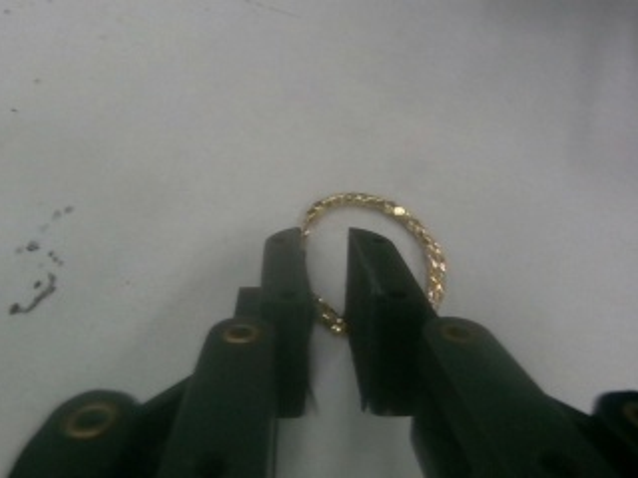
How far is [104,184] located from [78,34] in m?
0.063

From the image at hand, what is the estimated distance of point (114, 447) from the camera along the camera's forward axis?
0.160 feet

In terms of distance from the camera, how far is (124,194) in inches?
4.54

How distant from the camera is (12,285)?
9.7 centimetres

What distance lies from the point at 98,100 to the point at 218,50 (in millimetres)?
46

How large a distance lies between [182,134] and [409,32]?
0.355 ft

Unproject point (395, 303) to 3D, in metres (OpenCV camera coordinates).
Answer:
(0.013, 0.011, 0.076)

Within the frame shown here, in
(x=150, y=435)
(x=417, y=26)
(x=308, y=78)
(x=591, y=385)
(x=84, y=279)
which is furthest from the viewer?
(x=417, y=26)

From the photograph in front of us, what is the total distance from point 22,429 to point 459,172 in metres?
0.141

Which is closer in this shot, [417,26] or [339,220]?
[339,220]

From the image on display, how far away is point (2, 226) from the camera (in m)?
0.103

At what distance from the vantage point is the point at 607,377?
126 mm

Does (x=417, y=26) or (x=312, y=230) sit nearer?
(x=312, y=230)

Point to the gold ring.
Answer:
[437,271]

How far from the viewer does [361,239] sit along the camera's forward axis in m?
0.095

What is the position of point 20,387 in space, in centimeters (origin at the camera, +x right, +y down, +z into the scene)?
(-6.4, 3.2, 8.7)

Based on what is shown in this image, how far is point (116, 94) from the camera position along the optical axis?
0.430ft

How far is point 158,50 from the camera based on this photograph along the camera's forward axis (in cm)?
14.4
